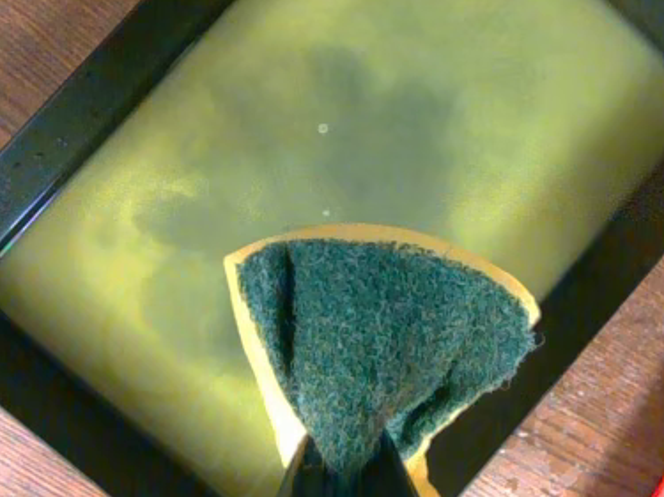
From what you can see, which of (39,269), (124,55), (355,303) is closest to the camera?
(355,303)

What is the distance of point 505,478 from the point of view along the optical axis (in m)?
0.235

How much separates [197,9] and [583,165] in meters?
0.164

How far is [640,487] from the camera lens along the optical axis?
0.781 ft

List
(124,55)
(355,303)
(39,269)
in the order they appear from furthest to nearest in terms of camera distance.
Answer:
1. (39,269)
2. (124,55)
3. (355,303)

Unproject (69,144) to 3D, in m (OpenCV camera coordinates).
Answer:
(-0.094, -0.037, 0.209)

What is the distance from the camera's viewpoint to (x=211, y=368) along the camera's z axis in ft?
0.740

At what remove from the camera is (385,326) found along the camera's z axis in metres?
0.095

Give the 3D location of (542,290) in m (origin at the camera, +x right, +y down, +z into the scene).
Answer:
(0.087, 0.017, 0.233)

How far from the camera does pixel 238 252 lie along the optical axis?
0.734 feet

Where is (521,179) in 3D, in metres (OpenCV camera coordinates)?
(0.078, -0.028, 0.233)

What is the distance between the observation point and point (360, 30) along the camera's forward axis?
9.07 inches

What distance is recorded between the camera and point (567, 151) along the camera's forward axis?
23.4 centimetres

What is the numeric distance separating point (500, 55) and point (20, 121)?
0.191 metres

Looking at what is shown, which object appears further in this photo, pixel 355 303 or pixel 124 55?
pixel 124 55

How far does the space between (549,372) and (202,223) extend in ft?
0.459

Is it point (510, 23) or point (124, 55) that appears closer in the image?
point (124, 55)

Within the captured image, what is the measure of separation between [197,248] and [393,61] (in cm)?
10.8

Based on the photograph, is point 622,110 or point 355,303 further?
point 622,110

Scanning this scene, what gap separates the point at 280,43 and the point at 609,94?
137mm

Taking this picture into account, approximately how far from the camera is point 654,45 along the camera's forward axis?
0.774 ft

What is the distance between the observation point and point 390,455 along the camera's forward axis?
81mm

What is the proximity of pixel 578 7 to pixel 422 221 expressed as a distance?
111 mm
